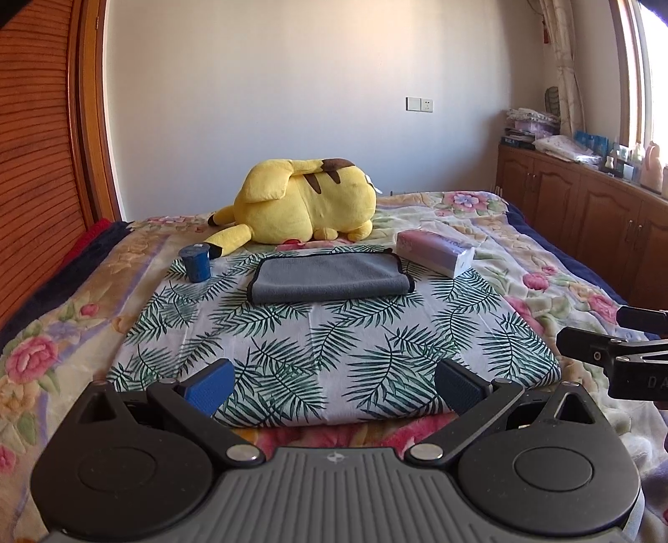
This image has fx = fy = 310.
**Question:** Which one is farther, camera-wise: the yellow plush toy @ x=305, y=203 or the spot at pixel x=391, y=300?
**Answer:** The yellow plush toy @ x=305, y=203

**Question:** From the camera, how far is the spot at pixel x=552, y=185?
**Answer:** 130.1 cm

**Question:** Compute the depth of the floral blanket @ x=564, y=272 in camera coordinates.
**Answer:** 66.6 cm

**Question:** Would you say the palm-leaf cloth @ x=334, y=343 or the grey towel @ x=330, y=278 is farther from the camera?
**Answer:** The grey towel

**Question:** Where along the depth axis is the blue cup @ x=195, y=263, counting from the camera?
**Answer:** 58.2 cm

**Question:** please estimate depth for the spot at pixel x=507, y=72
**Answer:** 145.7 cm

